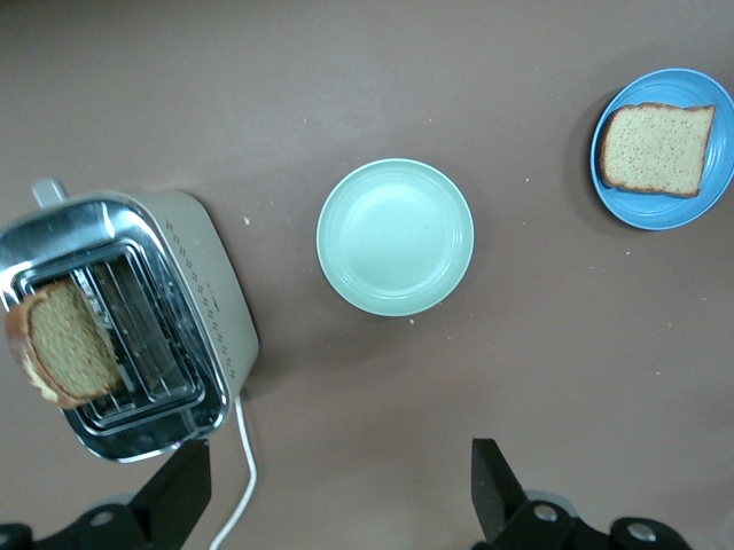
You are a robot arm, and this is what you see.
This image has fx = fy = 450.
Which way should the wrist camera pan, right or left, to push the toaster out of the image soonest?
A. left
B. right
B
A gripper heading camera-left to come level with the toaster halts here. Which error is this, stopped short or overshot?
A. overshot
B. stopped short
B
